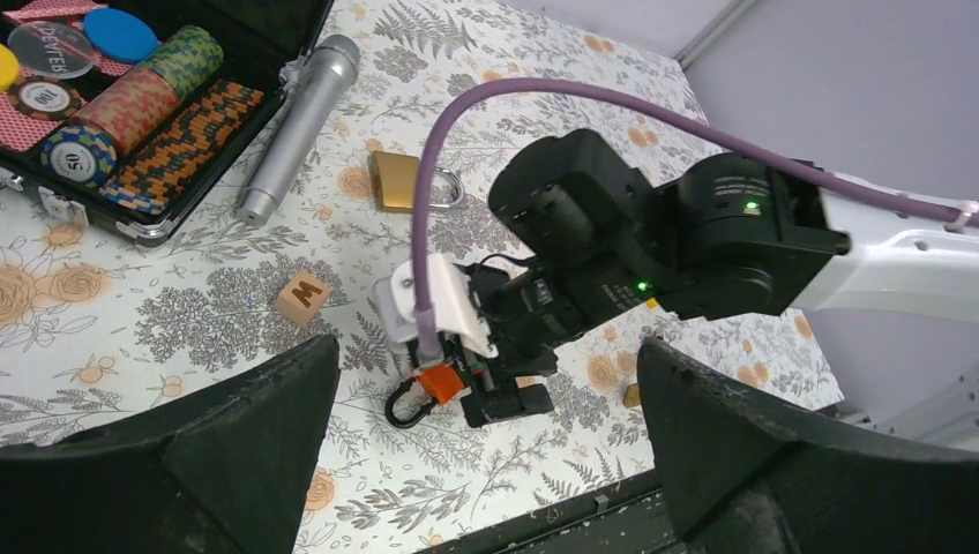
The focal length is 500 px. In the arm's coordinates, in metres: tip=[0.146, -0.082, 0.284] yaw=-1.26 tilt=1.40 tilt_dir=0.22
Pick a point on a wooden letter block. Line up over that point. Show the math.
Wooden letter block: at (303, 296)
Where the gripper would land: (305, 467)
Gap right in the image ≈ -0.028 m
Gap up in the image ≈ 0.121 m
Image right, in the arm's axes = (cos(yaw), sin(yaw)) = (cos(-1.26), sin(-1.26)) = (0.306, -0.952)
Image up, in the arm's axes = (-sin(yaw), cos(yaw)) = (0.952, 0.306)
Move = gap right × image right + gap up × image up = -0.028 × (0.306, -0.952) + 0.121 × (0.952, 0.306) = (0.107, 0.064) m
Goal = tip + move = (0.146, -0.082) + (0.107, 0.064) = (0.253, -0.018) m
Distance to move = √(0.107² + 0.064²) = 0.125 m
Already lined up (within 0.02 m)? 0.125 ≥ 0.02, so no
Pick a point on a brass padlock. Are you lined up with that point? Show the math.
Brass padlock: at (397, 180)
Where the gripper would land: (305, 467)
Gap right in the image ≈ 0.039 m
Gap up in the image ≈ 0.274 m
Image right, in the arm's axes = (cos(yaw), sin(yaw)) = (cos(-1.26), sin(-1.26)) = (0.306, -0.952)
Image up, in the arm's axes = (-sin(yaw), cos(yaw)) = (0.952, 0.306)
Move = gap right × image right + gap up × image up = 0.039 × (0.306, -0.952) + 0.274 × (0.952, 0.306) = (0.273, 0.047) m
Goal = tip + move = (0.146, -0.082) + (0.273, 0.047) = (0.419, -0.035) m
Distance to move = √(0.273² + 0.047²) = 0.277 m
Lined up (within 0.02 m)? 0.277 ≥ 0.02, so no
